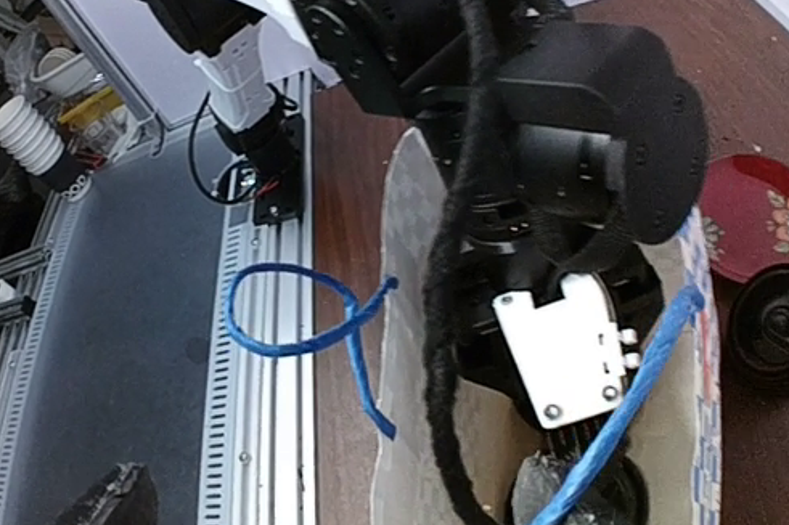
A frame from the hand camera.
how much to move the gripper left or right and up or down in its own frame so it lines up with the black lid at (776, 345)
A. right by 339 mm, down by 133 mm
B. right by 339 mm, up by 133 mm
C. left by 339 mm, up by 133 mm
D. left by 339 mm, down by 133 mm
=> A. right by 339 mm, down by 133 mm
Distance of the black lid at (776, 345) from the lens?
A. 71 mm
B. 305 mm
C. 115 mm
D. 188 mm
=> B. 305 mm
